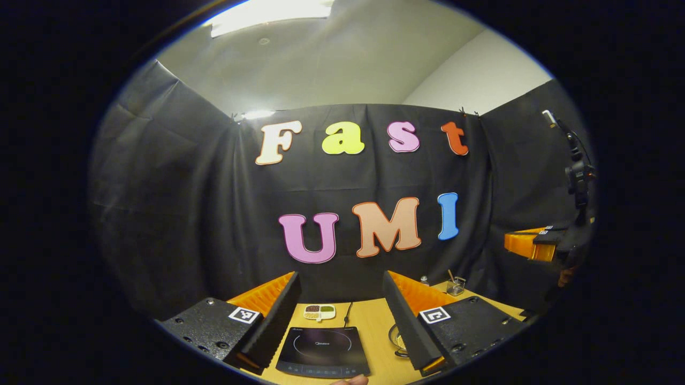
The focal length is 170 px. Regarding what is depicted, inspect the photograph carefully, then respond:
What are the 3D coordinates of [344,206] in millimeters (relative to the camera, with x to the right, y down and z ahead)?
(10, 63, 815)

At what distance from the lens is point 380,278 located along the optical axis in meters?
0.789

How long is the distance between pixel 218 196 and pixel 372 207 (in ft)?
2.604

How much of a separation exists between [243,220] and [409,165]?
3.131 ft

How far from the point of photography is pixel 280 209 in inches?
32.52

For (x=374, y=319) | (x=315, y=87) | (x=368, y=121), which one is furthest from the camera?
(x=315, y=87)

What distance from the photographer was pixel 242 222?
81.2cm

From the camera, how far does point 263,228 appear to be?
2.677ft

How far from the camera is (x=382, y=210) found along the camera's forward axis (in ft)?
2.635

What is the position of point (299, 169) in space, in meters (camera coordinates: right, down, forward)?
(-0.224, -0.149, 0.854)

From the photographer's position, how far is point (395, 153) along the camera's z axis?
0.850 m

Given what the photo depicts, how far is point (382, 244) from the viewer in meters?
0.789

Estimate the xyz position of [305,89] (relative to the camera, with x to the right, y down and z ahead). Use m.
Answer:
(-0.489, -1.573, 1.789)

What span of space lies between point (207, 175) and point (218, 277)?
58.1 cm

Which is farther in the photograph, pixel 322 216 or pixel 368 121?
pixel 368 121

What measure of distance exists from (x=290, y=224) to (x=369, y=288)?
0.573m

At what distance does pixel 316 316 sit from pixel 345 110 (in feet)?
4.204

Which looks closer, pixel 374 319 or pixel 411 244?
pixel 374 319

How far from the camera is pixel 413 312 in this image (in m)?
0.071

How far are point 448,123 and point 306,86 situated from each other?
1789mm

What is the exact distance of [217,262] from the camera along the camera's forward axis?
1.998 ft

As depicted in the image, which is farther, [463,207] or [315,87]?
[315,87]

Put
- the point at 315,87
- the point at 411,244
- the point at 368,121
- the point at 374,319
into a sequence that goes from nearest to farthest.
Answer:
the point at 374,319 → the point at 411,244 → the point at 368,121 → the point at 315,87
